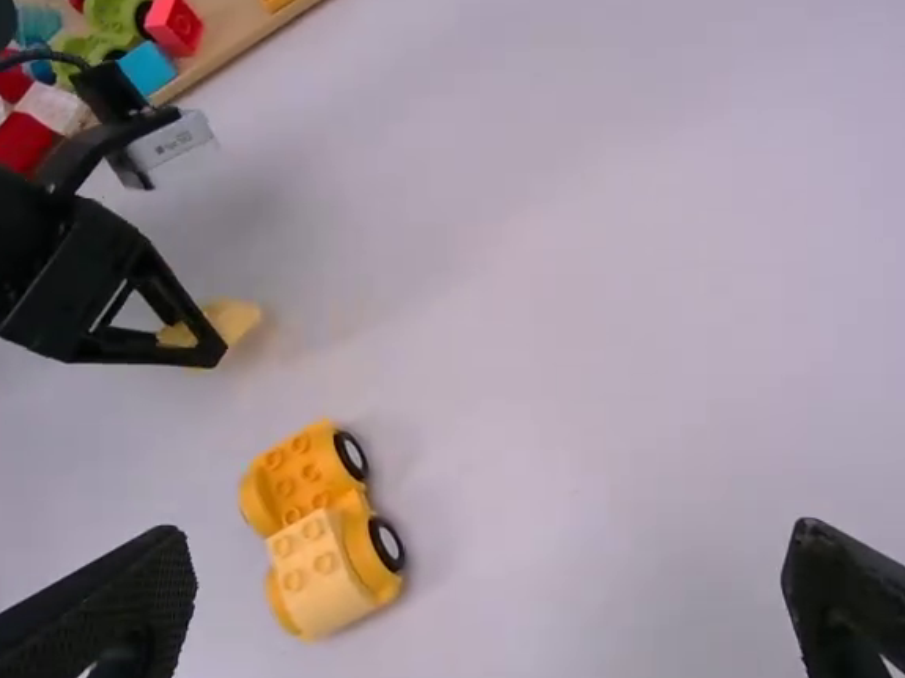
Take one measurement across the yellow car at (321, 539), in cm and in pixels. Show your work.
Actual size ~ 9.6 cm
Opposite edges: (280, 443), (357, 622)
Apparent size = sqrt((357 - 280)**2 + (622 - 443)**2) = 195 px
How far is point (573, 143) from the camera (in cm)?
35.9
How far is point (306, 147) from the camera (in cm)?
41.2
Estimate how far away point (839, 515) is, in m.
0.261
